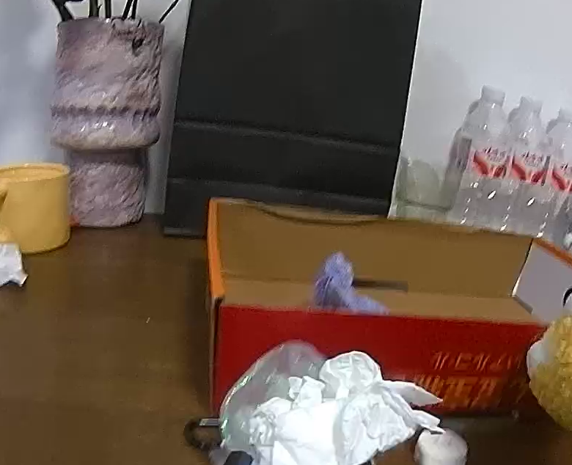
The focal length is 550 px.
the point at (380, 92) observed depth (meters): 0.593
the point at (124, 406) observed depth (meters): 0.284
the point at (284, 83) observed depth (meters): 0.589
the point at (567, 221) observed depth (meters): 0.738
